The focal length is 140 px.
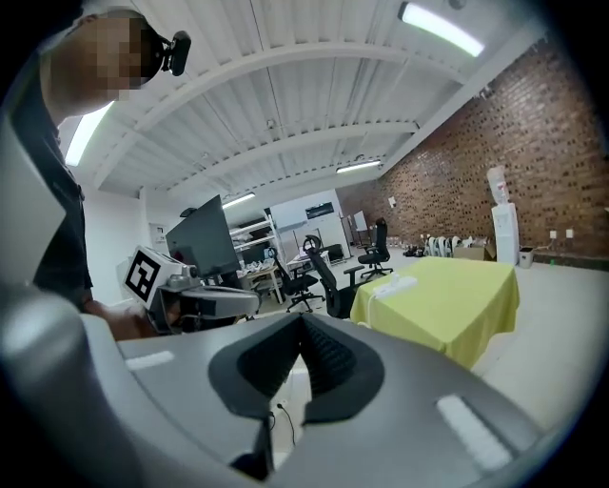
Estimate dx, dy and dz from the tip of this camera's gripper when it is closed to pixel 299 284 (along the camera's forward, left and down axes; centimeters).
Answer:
(207.0, 5.9, 61.3)

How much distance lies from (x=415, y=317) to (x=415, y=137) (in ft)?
12.410

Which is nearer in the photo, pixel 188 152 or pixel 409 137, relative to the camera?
pixel 188 152

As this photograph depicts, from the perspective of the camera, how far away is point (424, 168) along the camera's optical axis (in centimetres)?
238.1

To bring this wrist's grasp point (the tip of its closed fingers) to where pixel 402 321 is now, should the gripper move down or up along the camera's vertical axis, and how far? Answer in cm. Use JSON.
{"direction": "down", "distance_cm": 24.8}

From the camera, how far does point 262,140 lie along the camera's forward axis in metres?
2.095

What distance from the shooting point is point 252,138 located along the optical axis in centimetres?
197.6

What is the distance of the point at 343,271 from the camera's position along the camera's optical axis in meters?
3.769

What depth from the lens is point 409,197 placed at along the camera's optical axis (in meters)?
3.177

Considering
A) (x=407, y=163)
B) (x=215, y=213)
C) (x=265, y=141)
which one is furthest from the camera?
(x=407, y=163)

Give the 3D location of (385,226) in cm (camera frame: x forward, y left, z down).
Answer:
(243.8, -152.8, -28.5)

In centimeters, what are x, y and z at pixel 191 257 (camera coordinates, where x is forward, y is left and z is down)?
(136.5, 125.1, 18.0)

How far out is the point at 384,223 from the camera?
2.467 metres

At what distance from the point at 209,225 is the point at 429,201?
13.229 ft

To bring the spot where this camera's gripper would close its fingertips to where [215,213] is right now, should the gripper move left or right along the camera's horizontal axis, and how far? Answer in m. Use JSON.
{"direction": "left", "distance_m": 0.795}

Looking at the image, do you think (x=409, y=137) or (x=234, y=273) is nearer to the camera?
(x=234, y=273)

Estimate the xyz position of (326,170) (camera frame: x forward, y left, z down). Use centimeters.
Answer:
(378.7, -66.2, -202.7)

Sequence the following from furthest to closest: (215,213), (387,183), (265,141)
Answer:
1. (387,183)
2. (265,141)
3. (215,213)

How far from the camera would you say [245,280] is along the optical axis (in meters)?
1.792

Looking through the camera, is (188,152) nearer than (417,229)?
Yes

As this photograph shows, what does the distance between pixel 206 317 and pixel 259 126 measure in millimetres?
2474

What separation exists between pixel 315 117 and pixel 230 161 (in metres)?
1.646

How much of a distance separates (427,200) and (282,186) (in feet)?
12.254

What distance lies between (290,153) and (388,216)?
12.213 ft

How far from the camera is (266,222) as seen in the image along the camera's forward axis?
3.638 metres

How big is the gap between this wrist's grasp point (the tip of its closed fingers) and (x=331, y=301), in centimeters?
123.0

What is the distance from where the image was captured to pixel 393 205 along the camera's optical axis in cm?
399.0
